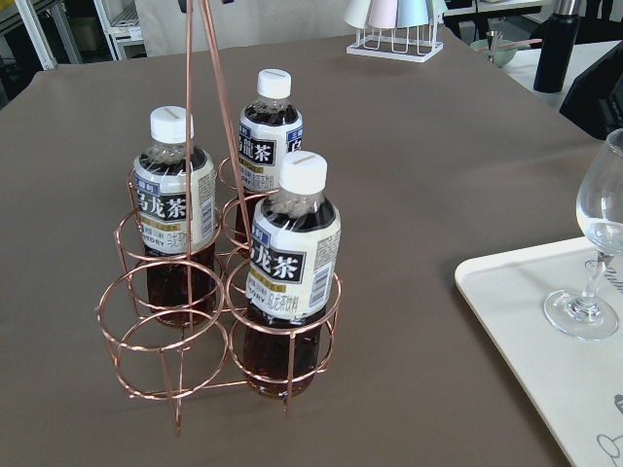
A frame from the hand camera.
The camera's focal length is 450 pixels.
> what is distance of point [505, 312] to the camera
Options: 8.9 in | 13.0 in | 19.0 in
19.0 in
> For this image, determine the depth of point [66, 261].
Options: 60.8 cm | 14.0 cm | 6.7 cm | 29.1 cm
60.8 cm
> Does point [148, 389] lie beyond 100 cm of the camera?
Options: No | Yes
No
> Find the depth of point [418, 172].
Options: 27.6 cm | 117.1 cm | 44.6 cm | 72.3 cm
72.3 cm
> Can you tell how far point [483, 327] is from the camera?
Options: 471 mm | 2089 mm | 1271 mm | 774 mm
471 mm
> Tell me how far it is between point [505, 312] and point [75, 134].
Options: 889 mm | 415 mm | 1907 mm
889 mm
